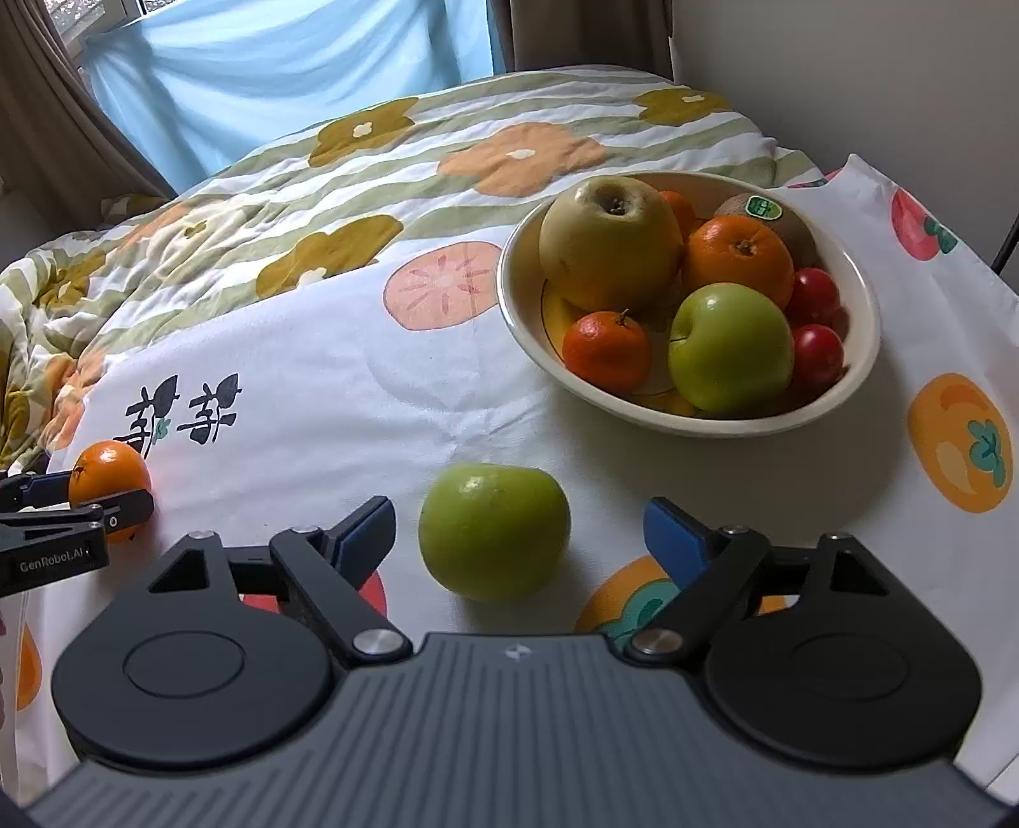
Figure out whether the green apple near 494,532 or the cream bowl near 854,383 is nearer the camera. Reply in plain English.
In this photo, of the cream bowl near 854,383 and the green apple near 494,532, the one closer to the camera is the green apple.
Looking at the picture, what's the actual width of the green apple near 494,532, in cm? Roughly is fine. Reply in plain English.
The physical width of the green apple near 494,532 comes out to 5 centimetres.
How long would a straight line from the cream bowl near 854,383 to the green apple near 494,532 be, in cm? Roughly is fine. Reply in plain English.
In the real scene, the cream bowl near 854,383 and the green apple near 494,532 are separated by 16 centimetres, point to point.
